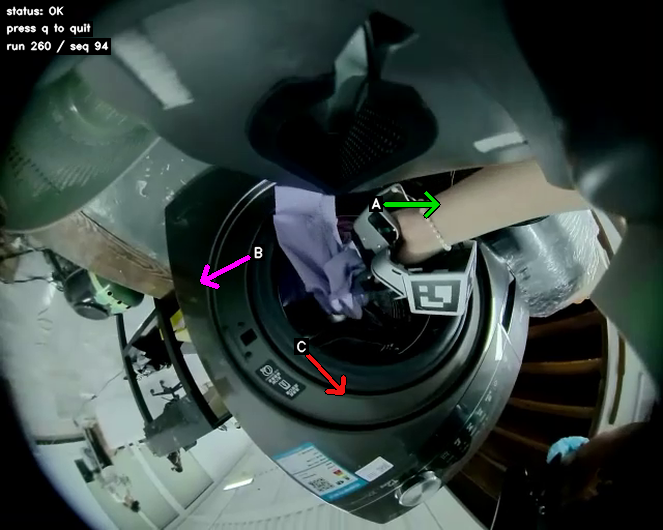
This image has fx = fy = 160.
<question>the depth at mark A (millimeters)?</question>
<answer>137 mm</answer>
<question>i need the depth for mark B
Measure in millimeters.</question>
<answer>191 mm</answer>
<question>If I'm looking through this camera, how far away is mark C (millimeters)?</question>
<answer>152 mm</answer>
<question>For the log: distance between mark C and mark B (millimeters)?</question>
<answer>240 mm</answer>
